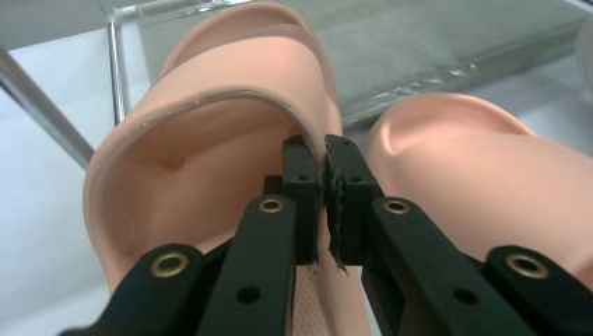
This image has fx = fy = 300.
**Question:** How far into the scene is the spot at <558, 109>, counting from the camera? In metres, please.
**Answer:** approximately 0.232 m

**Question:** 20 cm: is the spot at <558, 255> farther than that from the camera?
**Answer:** nope

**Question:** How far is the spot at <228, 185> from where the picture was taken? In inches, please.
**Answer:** approximately 6.1 in

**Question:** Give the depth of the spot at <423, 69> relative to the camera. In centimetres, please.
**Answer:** approximately 26.3 cm

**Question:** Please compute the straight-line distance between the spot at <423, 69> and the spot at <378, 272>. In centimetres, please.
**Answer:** approximately 23.5 cm

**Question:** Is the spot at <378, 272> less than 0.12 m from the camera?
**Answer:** yep

